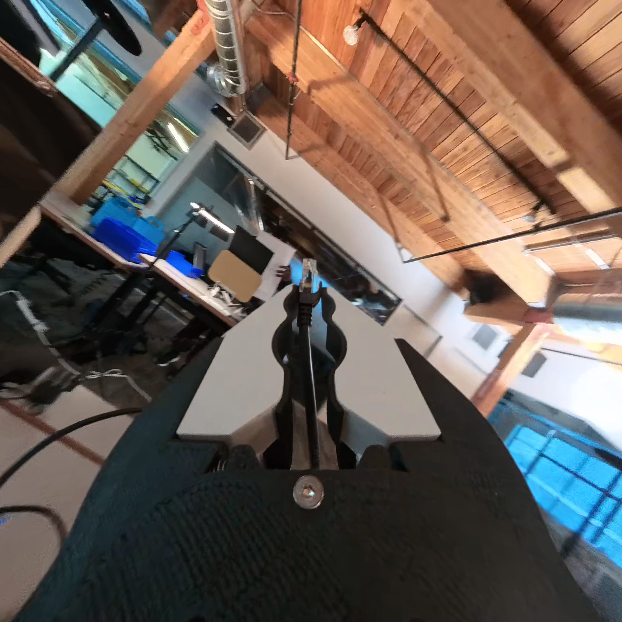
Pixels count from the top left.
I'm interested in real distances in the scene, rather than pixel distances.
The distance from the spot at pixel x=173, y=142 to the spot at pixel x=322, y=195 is 2.3 metres.
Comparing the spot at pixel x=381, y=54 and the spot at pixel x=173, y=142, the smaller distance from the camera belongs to the spot at pixel x=381, y=54.
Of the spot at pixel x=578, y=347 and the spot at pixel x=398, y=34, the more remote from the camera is the spot at pixel x=578, y=347.
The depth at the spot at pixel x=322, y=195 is 4.0 metres.
